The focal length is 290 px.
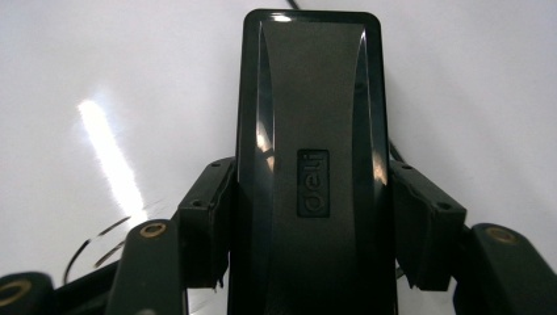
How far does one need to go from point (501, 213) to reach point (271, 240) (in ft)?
0.356

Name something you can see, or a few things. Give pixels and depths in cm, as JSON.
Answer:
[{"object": "black eraser", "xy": [311, 158], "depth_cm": 7.9}]

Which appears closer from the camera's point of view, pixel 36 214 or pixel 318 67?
pixel 318 67

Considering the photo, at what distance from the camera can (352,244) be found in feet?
0.240

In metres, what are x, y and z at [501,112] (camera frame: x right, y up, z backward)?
(0.104, 0.021, -0.132)

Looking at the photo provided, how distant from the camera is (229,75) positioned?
12.8 centimetres

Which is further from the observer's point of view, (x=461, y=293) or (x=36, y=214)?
(x=36, y=214)

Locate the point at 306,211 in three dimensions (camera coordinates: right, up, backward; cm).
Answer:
(0.8, -1.4, -7.5)

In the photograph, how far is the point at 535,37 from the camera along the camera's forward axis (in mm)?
141

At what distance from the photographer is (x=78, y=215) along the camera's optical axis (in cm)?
11.3

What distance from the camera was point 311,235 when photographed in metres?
0.073

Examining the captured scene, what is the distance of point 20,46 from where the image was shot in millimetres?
128

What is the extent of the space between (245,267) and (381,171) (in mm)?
45

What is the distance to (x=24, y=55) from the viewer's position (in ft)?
0.418

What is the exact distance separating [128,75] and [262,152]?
8.5 cm

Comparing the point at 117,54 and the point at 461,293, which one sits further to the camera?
the point at 117,54

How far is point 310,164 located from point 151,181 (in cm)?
7.2

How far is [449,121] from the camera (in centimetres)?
13.0
